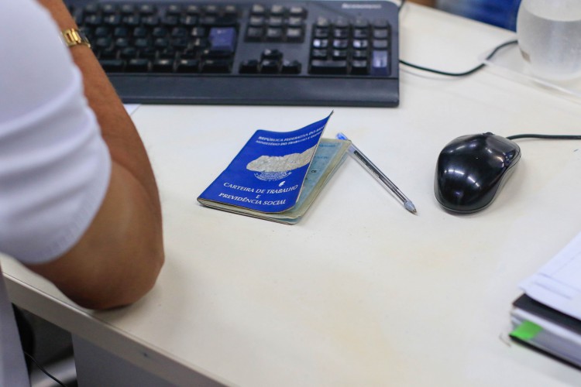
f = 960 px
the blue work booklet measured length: 13.6 cm
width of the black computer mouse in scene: 6.0 cm
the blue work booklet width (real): 8.4 cm
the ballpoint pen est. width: 0.7 cm
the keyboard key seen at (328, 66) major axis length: 3.5 cm
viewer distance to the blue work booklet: 84.1 cm
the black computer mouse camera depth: 80.0 cm
